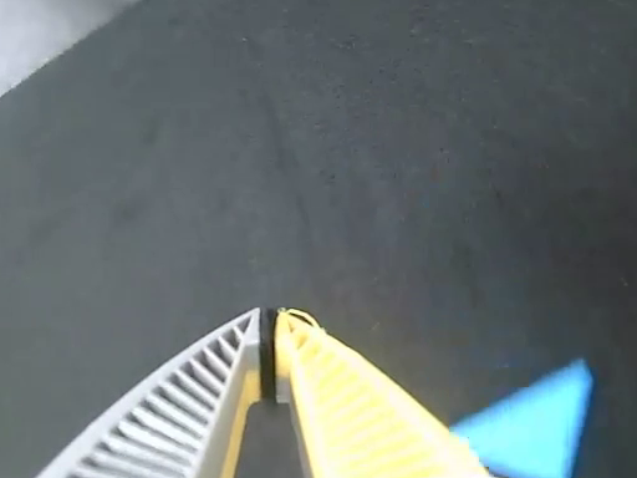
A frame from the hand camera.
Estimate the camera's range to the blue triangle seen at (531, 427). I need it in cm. 16.1 centimetres
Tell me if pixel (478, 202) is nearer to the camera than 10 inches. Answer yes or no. yes
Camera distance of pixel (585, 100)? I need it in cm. 18.2 centimetres
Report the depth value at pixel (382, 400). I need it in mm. 102 millimetres
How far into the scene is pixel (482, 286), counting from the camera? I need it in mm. 183 millimetres
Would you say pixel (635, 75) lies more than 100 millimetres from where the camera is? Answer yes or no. yes
